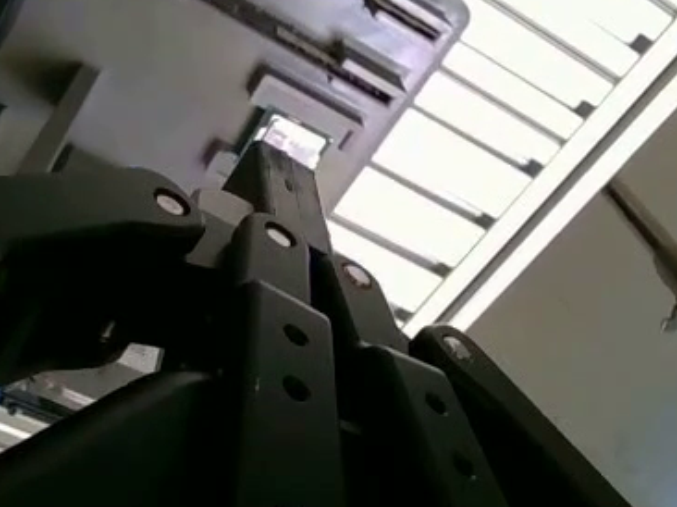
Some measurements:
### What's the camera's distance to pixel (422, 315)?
around 0.460 m

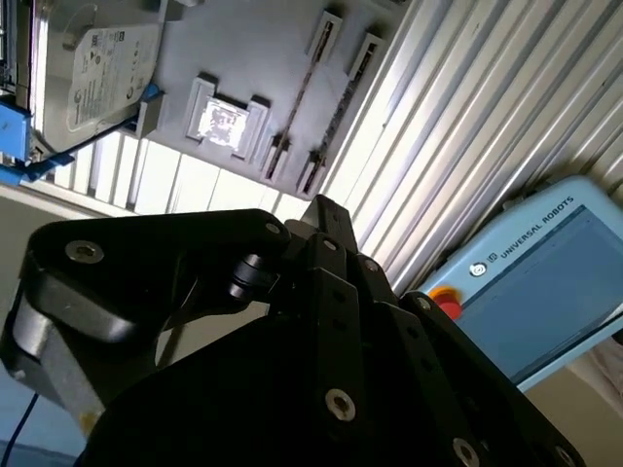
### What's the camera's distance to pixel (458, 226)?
around 0.401 m

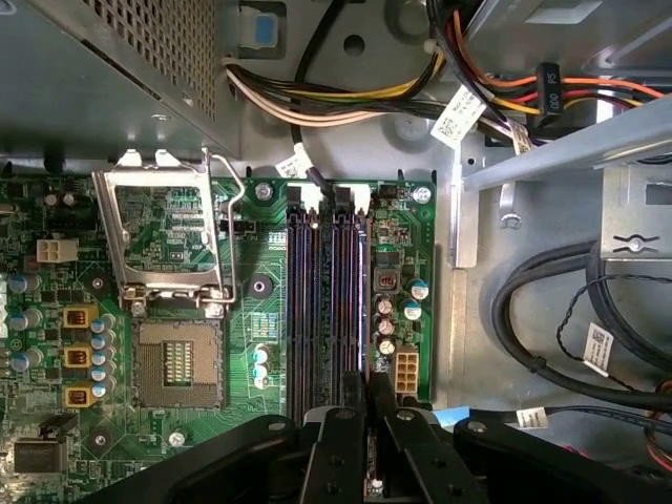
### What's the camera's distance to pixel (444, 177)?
around 0.199 m

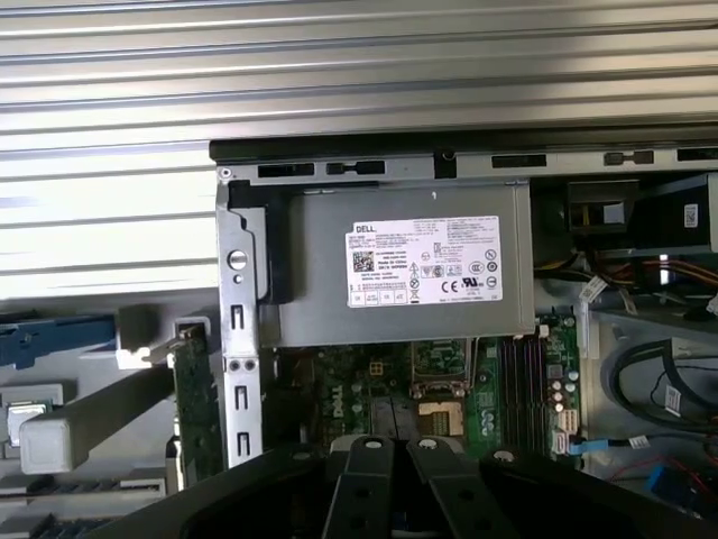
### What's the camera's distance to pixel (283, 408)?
around 0.243 m

